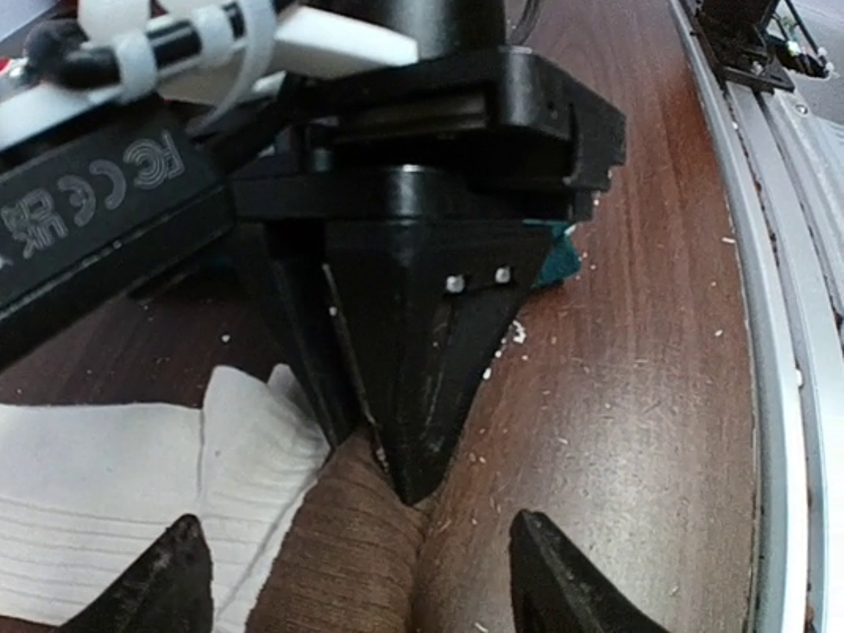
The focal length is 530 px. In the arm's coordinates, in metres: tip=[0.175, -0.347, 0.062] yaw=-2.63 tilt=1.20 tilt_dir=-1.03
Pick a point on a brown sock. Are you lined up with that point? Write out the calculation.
Brown sock: at (340, 555)
Where the gripper would land, going straight down: (364, 558)
Offset right in the picture ≈ -0.004 m
Offset up in the picture ≈ 0.000 m
Picture right, in the arm's axes = (cos(yaw), sin(yaw)) = (cos(-2.63), sin(-2.63)) = (-0.872, -0.490)
Picture up, in the arm's axes = (-sin(yaw), cos(yaw)) = (0.490, -0.872)
Move = offset right × picture right + offset up × picture up = -0.004 × (-0.872, -0.490) + 0.000 × (0.490, -0.872) = (0.003, 0.002) m
Goal = tip + move = (0.175, -0.347) + (0.003, 0.002) = (0.178, -0.345) m
Length of the move = √(0.003² + 0.002²) = 0.004 m
Lined up (within 0.02 m)? 0.004 < 0.02, so yes
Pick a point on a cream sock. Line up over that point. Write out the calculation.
Cream sock: at (73, 492)
Where the gripper would land, going straight down: (364, 558)
Offset right in the picture ≈ -0.102 m
Offset up in the picture ≈ 0.023 m
Picture right, in the arm's axes = (cos(yaw), sin(yaw)) = (cos(-2.63), sin(-2.63)) = (-0.872, -0.490)
Picture up, in the arm's axes = (-sin(yaw), cos(yaw)) = (0.490, -0.872)
Move = offset right × picture right + offset up × picture up = -0.102 × (-0.872, -0.490) + 0.023 × (0.490, -0.872) = (0.100, 0.030) m
Goal = tip + move = (0.175, -0.347) + (0.100, 0.030) = (0.275, -0.317) m
Length of the move = √(0.100² + 0.030²) = 0.104 m
Lined up before moving (within 0.02 m)? 0.104 ≥ 0.02, so no
